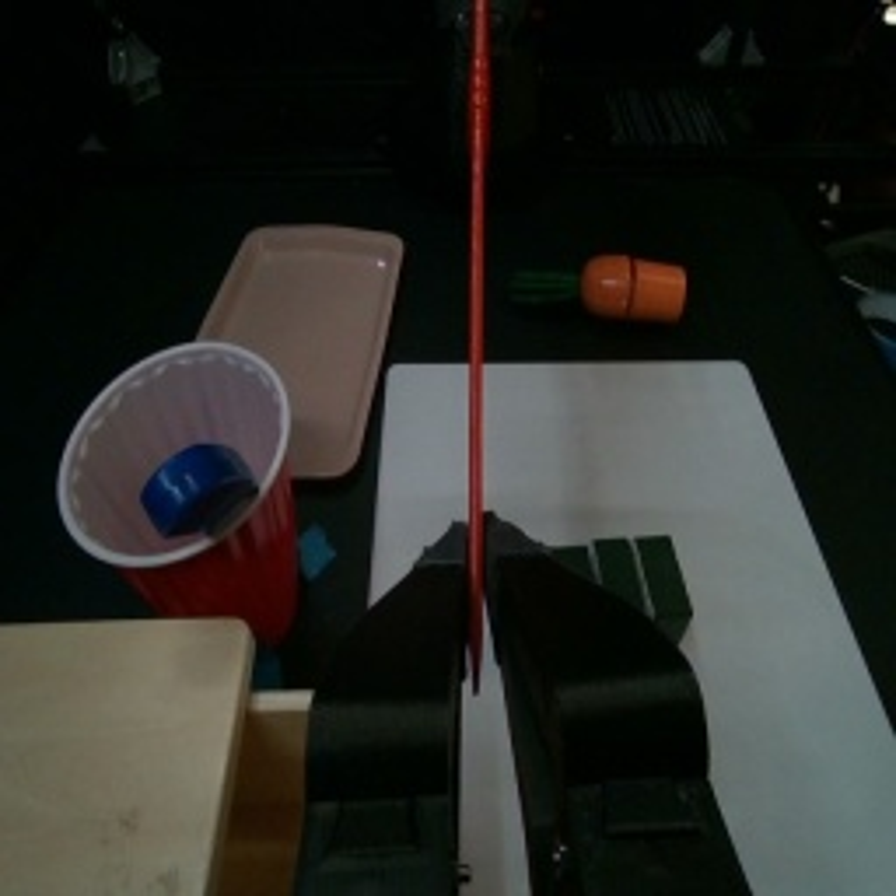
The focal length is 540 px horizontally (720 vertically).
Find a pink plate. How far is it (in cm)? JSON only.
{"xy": [309, 316], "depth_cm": 41.5}
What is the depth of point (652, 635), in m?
0.081
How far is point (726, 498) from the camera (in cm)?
32.2
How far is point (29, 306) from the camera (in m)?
0.431
